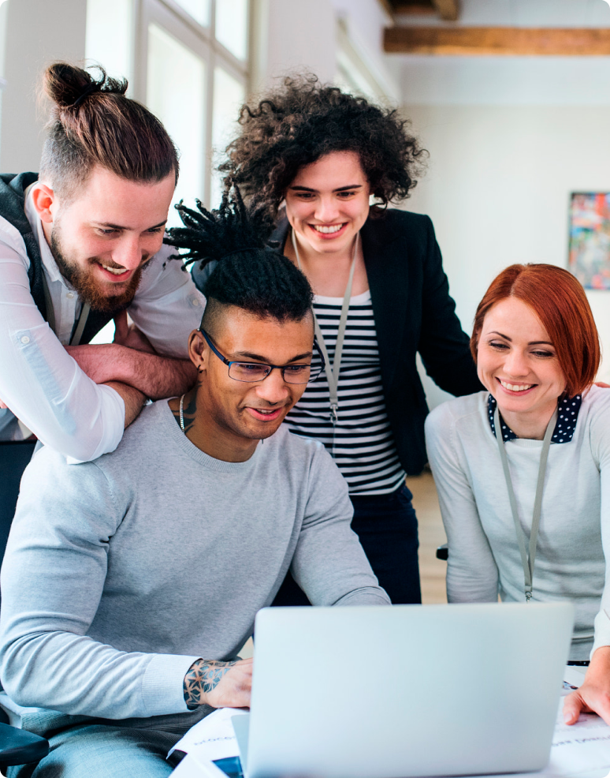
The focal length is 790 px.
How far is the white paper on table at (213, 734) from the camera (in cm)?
106.1
